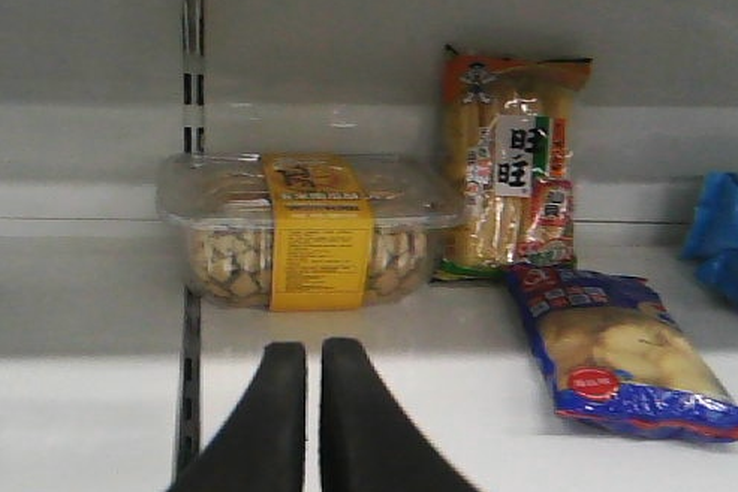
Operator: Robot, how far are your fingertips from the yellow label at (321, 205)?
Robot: roughly 433 mm
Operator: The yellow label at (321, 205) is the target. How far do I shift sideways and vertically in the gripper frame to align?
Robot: 13 mm right, then 124 mm down
